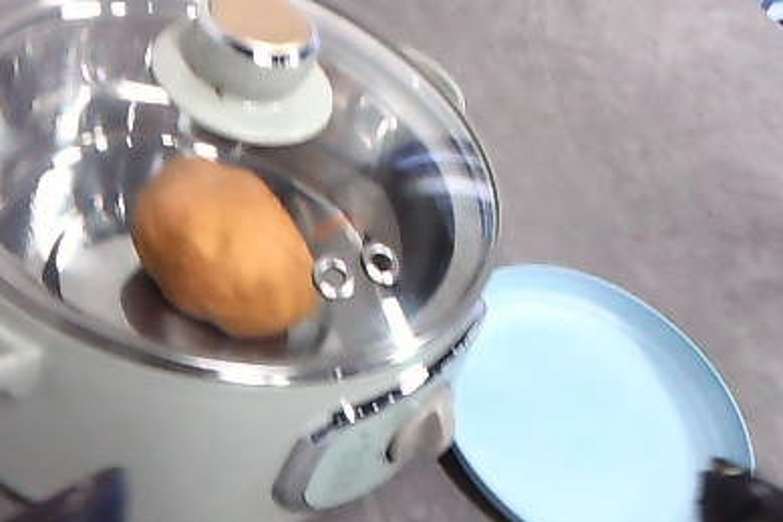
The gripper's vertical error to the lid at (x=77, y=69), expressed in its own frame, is 2.7 centimeters up.
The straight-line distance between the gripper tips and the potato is 27.3 centimeters.
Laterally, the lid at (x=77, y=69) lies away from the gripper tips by 15.5 centimeters left.
